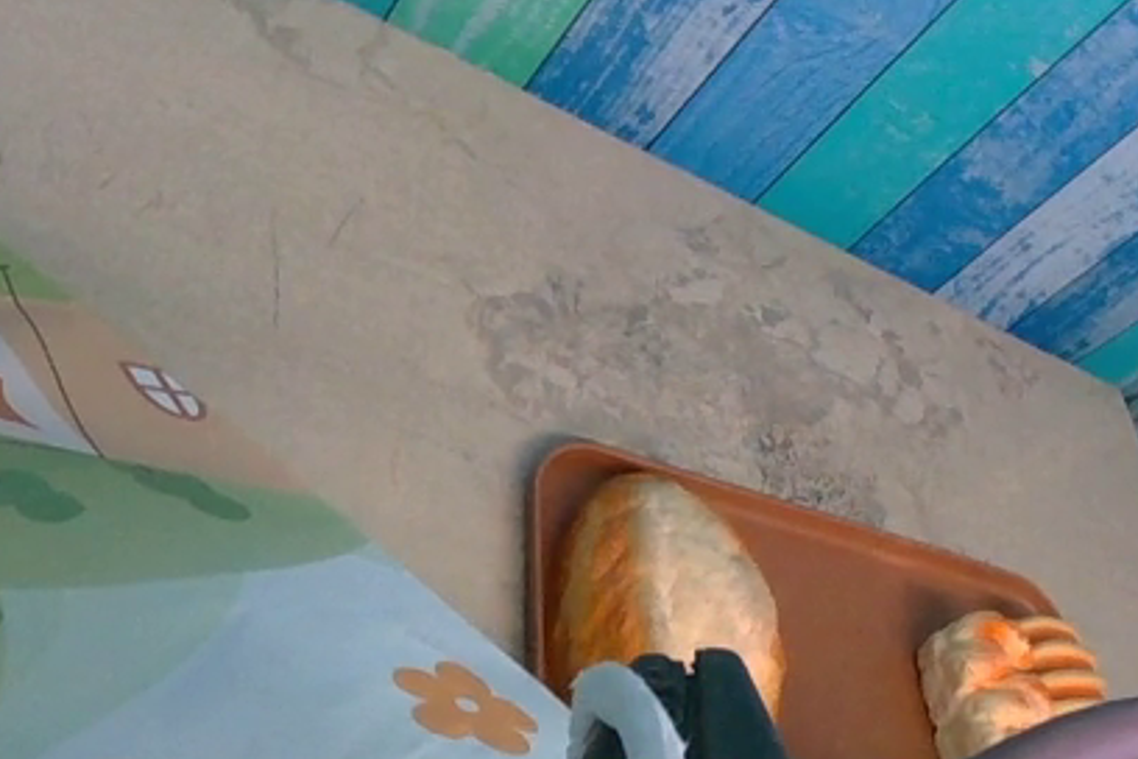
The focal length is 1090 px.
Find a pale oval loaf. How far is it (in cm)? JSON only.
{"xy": [656, 570], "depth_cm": 42.8}
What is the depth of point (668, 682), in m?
0.09
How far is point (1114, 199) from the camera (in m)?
0.82
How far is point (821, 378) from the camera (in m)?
0.68
